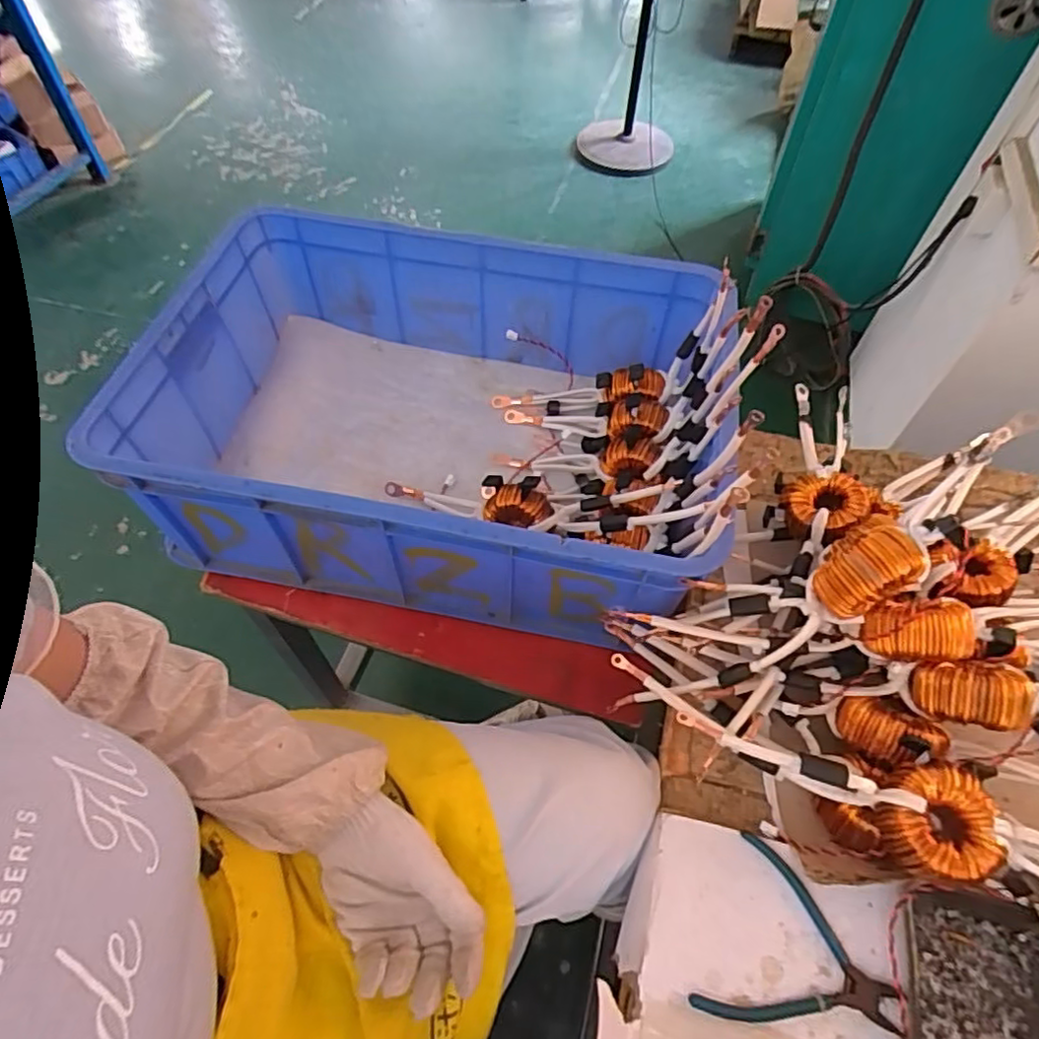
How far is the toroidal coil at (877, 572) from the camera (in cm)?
51.2
